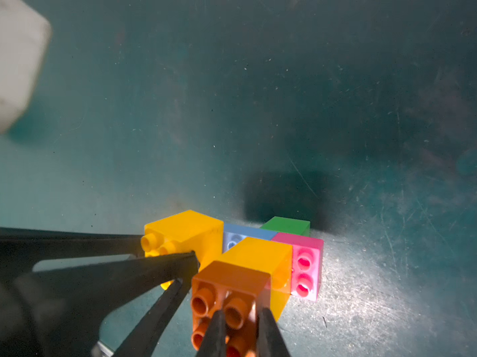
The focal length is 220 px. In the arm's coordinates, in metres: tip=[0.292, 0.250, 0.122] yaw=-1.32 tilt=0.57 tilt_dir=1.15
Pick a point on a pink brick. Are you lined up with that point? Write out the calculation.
Pink brick: at (306, 246)
Where the gripper would land: (236, 325)
Gap right in the image ≈ 0.019 m
Gap up in the image ≈ 0.020 m
Image right, in the arm's axes = (cos(yaw), sin(yaw)) = (cos(-1.32), sin(-1.32)) = (0.248, -0.969)
Image up, in the arm's axes = (-sin(yaw), cos(yaw)) = (0.969, 0.248)
Move = gap right · image right + gap up · image up = 0.019 · (0.248, -0.969) + 0.020 · (0.969, 0.248) = (0.024, -0.013) m
New position = tip + move = (0.292, 0.250) + (0.024, -0.013) = (0.316, 0.237) m
Length of the move = √(0.024² + (-0.013)²) = 0.027 m
Lined up (within 0.02 m)? 0.027 ≥ 0.02, so no
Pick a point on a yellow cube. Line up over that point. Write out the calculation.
Yellow cube: at (186, 232)
Where the gripper would land: (236, 325)
Gap right in the image ≈ -0.048 m
Gap up in the image ≈ 0.025 m
Image right, in the arm's axes = (cos(yaw), sin(yaw)) = (cos(-1.32), sin(-1.32)) = (0.248, -0.969)
Image up, in the arm's axes = (-sin(yaw), cos(yaw)) = (0.969, 0.248)
Move = gap right · image right + gap up · image up = -0.048 · (0.248, -0.969) + 0.025 · (0.969, 0.248) = (0.012, 0.053) m
New position = tip + move = (0.292, 0.250) + (0.012, 0.053) = (0.304, 0.303) m
Length of the move = √(0.012² + 0.053²) = 0.054 m
Already lined up (within 0.02 m)? 0.054 ≥ 0.02, so no
